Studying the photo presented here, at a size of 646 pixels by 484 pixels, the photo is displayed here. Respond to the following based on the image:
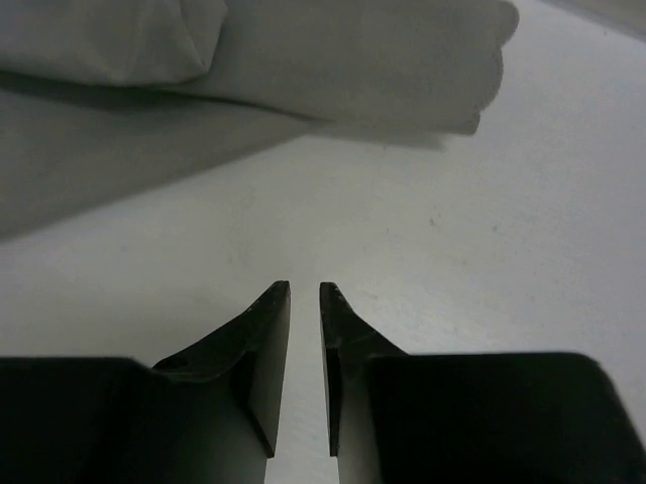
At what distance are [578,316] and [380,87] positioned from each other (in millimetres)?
194

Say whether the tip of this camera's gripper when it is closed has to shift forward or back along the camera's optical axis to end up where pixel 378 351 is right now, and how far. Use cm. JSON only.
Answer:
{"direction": "back", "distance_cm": 6.8}

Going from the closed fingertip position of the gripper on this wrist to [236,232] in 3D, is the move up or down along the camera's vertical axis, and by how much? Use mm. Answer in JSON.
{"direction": "up", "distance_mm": 26}

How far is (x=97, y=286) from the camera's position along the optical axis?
0.226 m

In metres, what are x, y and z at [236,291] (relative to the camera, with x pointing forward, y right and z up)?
(0.234, -0.053, -0.026)

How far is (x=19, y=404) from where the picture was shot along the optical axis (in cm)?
3.1

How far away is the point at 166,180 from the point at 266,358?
0.598 ft

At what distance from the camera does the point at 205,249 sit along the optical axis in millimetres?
238

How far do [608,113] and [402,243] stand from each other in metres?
0.195

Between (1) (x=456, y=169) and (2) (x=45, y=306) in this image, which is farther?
(1) (x=456, y=169)

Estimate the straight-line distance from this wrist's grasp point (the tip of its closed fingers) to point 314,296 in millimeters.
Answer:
90

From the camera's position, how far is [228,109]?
0.784 ft

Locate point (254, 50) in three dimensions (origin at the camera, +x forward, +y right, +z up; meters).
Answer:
(0.228, -0.041, 0.115)

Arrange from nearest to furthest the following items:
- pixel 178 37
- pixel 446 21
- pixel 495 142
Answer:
1. pixel 178 37
2. pixel 446 21
3. pixel 495 142

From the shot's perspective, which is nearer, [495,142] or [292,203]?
[292,203]

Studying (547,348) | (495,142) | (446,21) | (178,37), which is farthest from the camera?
(495,142)

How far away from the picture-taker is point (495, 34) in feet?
0.729

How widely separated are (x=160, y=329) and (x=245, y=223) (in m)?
0.079

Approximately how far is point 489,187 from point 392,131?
0.249 ft

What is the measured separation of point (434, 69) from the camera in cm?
22.8

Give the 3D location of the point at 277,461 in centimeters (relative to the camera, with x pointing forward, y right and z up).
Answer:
(21.7, -2.7, -11.8)

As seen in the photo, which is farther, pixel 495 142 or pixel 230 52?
pixel 495 142

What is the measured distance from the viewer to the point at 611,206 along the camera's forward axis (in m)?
0.275

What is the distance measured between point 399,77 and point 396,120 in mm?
26

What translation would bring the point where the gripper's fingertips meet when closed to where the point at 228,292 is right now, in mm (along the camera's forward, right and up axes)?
(84, -52, -11)

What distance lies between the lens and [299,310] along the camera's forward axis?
236 millimetres

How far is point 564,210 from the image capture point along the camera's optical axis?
10.63 inches
